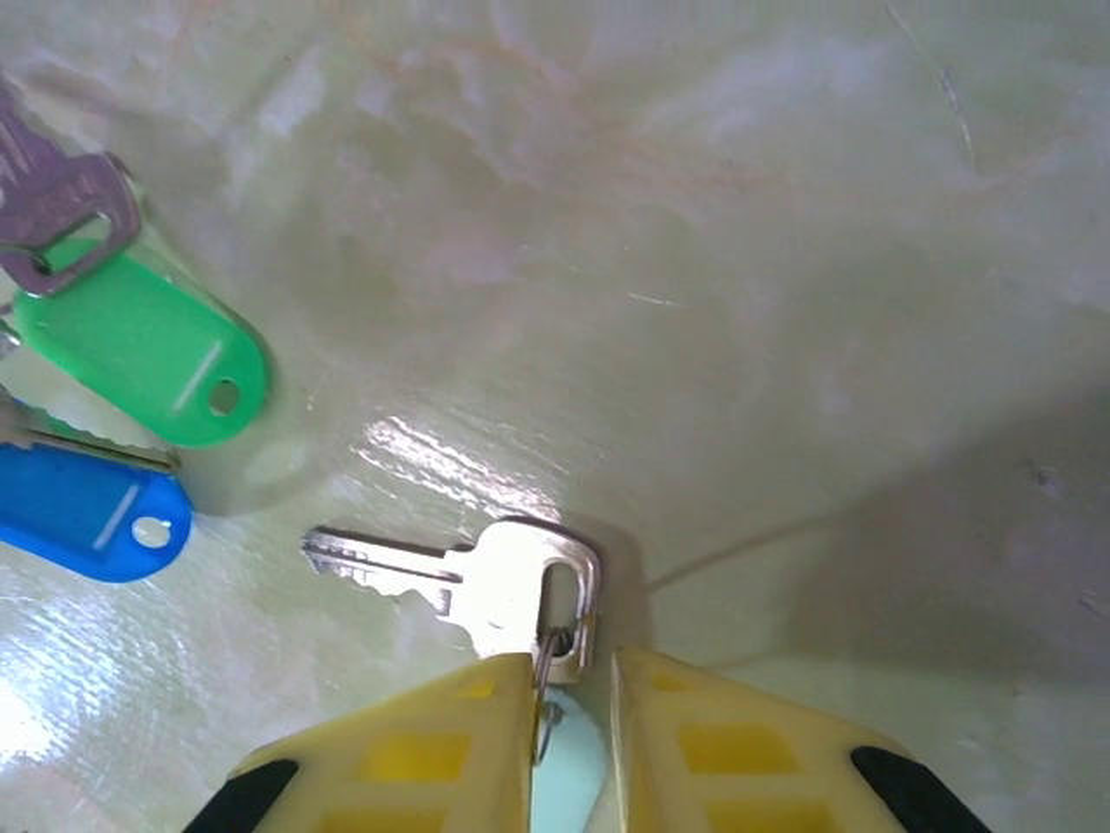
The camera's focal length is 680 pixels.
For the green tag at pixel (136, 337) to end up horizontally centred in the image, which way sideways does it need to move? right
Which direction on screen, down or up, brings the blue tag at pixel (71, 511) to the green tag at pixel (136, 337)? up
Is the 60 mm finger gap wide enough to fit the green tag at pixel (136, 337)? Yep.
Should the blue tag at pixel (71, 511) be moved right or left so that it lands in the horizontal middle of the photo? right
